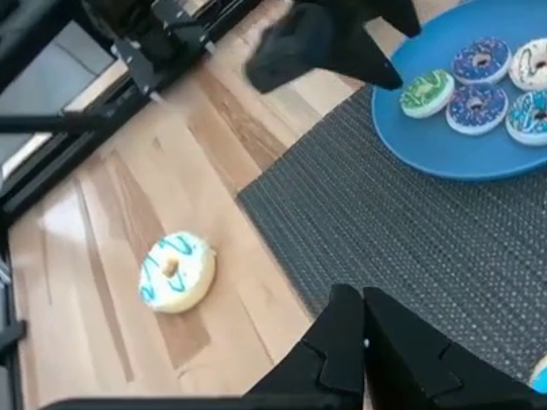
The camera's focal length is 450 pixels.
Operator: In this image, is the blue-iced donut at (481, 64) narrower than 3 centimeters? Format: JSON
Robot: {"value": false}
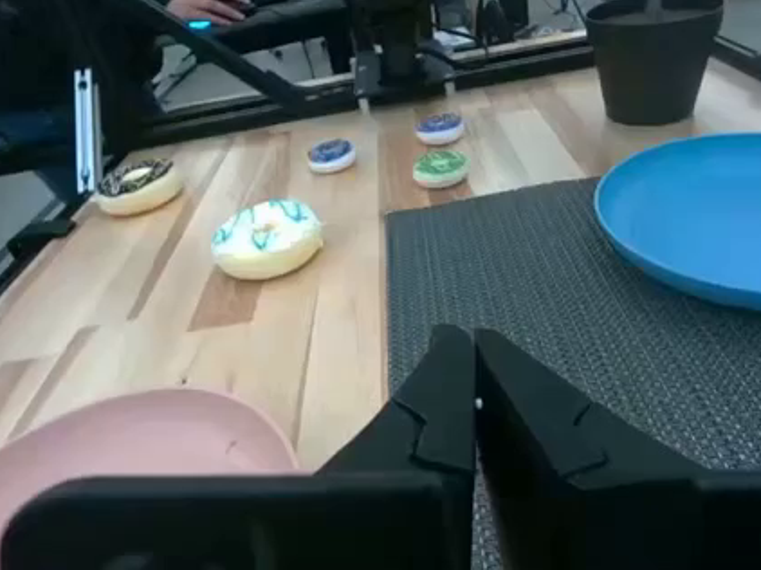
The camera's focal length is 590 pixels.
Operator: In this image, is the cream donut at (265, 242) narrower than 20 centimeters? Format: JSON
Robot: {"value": true}
